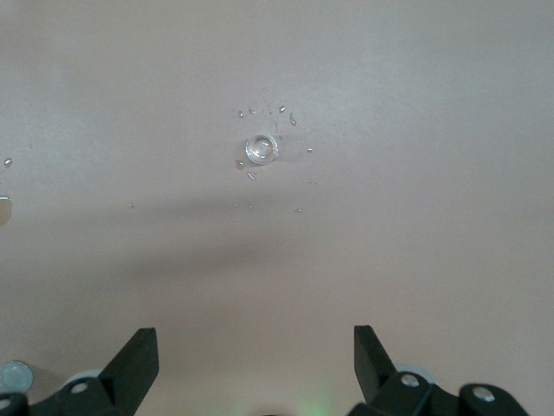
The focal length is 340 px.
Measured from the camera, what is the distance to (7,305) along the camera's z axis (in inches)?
25.94

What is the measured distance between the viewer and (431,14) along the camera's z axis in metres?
0.561

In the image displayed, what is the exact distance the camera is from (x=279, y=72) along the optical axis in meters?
0.580

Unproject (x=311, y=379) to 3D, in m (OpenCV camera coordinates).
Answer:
(0.066, 0.351, 0.690)

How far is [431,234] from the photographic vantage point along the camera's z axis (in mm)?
633

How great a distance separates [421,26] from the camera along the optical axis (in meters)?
0.565

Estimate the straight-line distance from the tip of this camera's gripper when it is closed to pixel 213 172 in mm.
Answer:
478

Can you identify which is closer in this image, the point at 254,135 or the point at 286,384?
the point at 254,135

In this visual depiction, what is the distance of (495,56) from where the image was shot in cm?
57.2

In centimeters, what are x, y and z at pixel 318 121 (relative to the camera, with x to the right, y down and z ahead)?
(7.1, -15.5, 59.5)

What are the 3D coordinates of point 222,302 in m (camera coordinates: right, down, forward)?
(-0.111, 0.182, 0.658)

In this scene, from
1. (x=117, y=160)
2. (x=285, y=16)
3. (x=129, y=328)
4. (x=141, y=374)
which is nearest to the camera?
(x=141, y=374)

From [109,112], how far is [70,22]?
0.156 metres

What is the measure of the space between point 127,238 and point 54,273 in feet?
0.541

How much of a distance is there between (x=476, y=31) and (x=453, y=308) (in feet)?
1.673

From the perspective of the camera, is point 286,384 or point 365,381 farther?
point 286,384

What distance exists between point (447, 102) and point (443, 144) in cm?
7.2

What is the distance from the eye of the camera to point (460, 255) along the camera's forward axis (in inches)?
25.20

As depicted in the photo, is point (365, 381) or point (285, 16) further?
point (285, 16)

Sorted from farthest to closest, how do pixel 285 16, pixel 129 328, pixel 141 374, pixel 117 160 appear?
pixel 129 328 > pixel 117 160 > pixel 285 16 > pixel 141 374

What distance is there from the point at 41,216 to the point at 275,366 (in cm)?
54.2

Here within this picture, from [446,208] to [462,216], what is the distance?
0.036 metres

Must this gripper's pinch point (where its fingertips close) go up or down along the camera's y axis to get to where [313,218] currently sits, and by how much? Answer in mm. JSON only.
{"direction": "up", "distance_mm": 42}

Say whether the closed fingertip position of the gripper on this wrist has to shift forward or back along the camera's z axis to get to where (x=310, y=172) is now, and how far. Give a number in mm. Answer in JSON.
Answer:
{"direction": "forward", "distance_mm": 448}

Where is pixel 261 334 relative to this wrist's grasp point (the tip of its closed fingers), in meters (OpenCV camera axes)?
(-0.024, 0.192, 0.508)

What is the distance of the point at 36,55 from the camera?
57.4 cm

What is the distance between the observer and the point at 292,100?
1.930 feet
